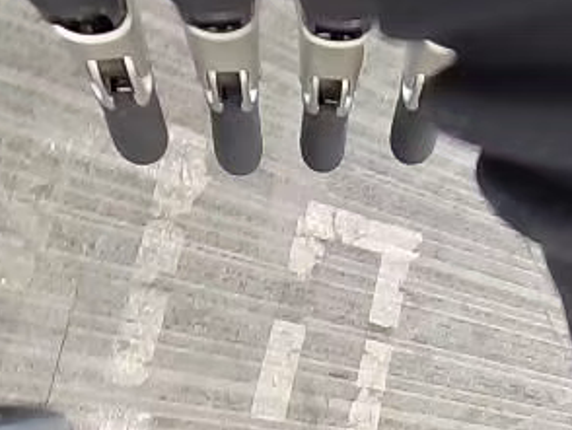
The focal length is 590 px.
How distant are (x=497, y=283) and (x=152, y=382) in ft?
1.40

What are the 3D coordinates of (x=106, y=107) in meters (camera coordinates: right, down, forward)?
(-0.043, -0.026, 0.155)

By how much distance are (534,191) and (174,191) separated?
0.59 metres

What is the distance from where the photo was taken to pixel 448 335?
693 millimetres

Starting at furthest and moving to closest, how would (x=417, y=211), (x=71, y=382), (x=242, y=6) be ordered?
(x=417, y=211)
(x=71, y=382)
(x=242, y=6)

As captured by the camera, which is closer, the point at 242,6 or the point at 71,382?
the point at 242,6

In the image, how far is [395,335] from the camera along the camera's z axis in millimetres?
673

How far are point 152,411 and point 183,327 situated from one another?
0.09 m

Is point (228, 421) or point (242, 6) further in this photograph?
point (228, 421)

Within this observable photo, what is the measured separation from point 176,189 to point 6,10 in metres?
0.23

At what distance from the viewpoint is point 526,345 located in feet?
2.36

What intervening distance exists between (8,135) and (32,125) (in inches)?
0.86

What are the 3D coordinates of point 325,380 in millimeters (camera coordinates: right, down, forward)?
(45, 183, 643)

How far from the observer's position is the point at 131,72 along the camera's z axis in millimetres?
143

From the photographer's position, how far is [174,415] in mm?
598

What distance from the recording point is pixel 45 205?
1.968ft

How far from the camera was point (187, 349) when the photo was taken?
2.005 feet

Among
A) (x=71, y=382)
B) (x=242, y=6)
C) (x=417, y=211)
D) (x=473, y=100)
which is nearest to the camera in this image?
(x=473, y=100)

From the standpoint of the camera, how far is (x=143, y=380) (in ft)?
1.96

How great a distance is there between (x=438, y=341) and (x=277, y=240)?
0.763 ft

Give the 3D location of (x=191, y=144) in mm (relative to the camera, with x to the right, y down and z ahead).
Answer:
(-95, -73, 645)

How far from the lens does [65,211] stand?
60.3 cm

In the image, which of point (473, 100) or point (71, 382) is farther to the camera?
point (71, 382)
